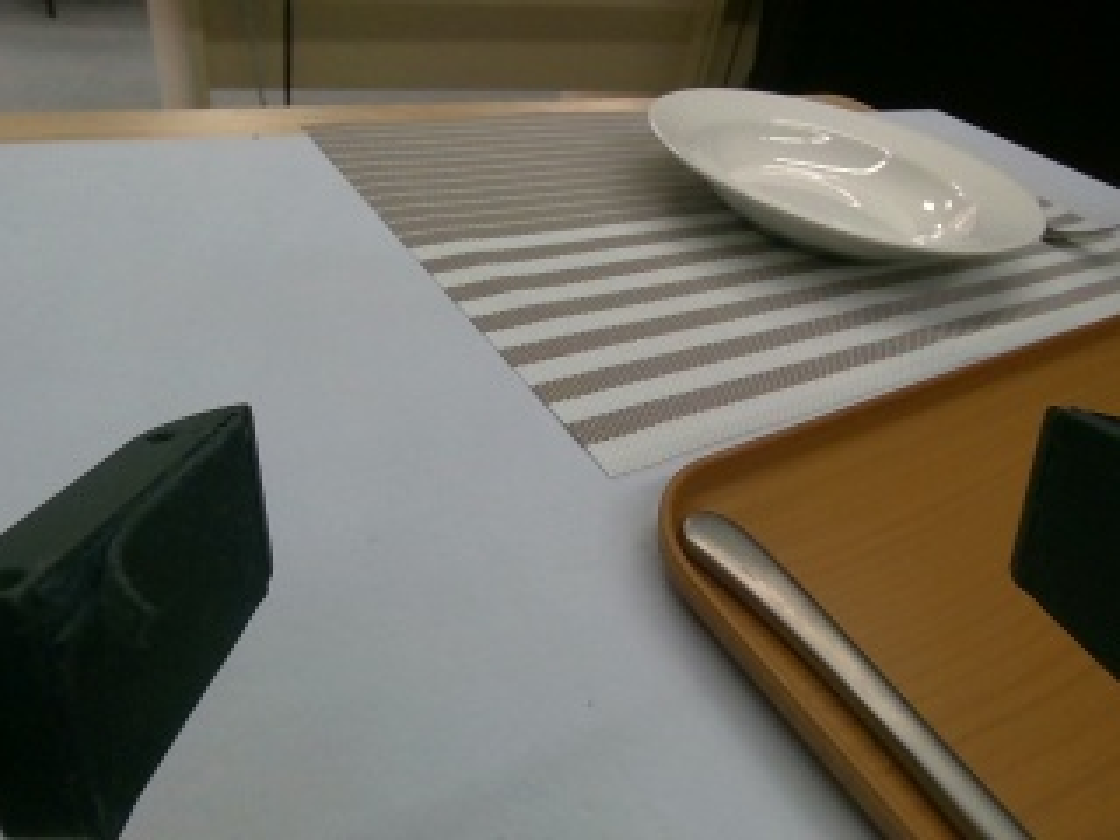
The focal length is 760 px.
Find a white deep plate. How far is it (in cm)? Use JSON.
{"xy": [841, 169], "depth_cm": 46.9}
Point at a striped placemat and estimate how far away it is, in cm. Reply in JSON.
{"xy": [642, 299], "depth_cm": 32.4}
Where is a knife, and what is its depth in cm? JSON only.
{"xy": [834, 673], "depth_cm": 18.0}
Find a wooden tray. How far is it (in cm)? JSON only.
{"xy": [939, 509], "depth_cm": 24.2}
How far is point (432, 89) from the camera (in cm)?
158.6
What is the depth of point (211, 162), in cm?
36.0
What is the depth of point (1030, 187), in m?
0.554
